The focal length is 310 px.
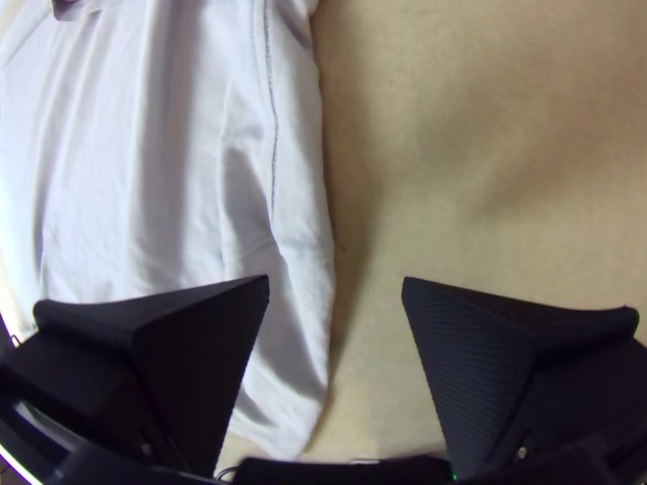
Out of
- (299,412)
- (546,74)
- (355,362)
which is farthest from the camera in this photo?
(299,412)

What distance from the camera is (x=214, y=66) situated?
139 millimetres

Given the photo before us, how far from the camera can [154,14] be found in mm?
135

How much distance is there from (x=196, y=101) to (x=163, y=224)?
7.6 centimetres

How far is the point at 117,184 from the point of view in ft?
0.587

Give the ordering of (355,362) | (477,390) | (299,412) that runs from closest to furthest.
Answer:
(477,390) < (355,362) < (299,412)

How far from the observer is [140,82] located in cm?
14.8

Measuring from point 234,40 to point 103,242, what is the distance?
0.180 metres

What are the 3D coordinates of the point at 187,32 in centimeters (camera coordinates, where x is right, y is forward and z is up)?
(-8.1, 13.5, 11.8)

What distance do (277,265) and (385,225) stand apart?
0.058 m

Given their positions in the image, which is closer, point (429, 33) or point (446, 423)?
point (446, 423)

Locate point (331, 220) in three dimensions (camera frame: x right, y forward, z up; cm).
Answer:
(0.4, 15.0, 1.1)

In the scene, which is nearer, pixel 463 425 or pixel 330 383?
pixel 463 425

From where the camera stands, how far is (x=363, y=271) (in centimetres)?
15.4

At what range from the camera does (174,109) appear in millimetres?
148

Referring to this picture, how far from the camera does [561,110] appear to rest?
10.5 cm

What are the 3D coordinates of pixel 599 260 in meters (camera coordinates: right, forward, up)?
(0.152, 0.120, -0.016)

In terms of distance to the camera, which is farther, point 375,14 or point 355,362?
point 355,362

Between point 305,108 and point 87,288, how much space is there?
10.24 inches

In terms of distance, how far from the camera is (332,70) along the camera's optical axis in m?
0.128

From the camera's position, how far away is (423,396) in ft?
0.555

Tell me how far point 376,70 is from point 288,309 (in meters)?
0.129

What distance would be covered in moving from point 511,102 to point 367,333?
5.49 inches
